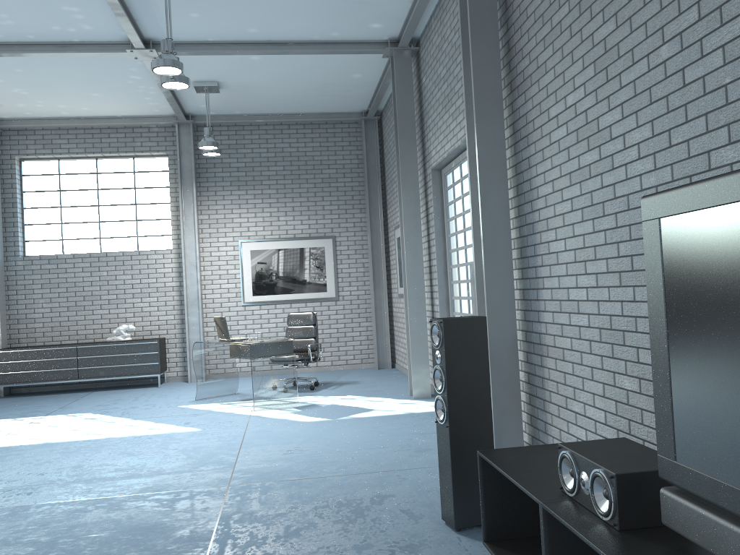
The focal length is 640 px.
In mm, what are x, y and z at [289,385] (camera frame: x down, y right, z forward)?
(1204, -898, 7141)

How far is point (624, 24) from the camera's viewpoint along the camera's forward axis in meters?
2.97

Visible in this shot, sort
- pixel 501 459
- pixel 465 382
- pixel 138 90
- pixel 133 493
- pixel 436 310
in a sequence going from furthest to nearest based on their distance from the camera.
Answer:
pixel 138 90 → pixel 436 310 → pixel 133 493 → pixel 465 382 → pixel 501 459

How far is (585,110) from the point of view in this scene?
11.1 ft

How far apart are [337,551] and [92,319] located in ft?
25.4

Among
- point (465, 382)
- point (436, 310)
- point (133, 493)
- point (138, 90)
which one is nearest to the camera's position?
point (465, 382)

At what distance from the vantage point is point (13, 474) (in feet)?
15.5

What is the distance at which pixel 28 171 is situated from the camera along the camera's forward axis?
972 cm

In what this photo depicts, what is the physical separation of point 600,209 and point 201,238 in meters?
7.55

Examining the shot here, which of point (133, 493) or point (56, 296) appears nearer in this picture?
point (133, 493)

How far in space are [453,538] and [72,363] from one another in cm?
753

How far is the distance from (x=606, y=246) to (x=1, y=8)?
580 cm

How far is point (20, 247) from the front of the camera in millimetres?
9533

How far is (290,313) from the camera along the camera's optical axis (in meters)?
8.54

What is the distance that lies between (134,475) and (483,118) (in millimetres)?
3467

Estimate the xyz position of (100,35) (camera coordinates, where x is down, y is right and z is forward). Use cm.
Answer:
(-250, -278, 661)

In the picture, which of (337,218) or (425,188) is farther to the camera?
(337,218)

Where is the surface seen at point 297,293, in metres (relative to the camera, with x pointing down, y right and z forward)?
(0.24, -1.13, 9.97)

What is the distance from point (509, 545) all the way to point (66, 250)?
8.93 metres

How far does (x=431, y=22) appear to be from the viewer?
658cm

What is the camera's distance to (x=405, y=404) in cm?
673

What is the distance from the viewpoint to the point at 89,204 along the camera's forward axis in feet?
32.2

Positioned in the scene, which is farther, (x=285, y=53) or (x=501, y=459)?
(x=285, y=53)
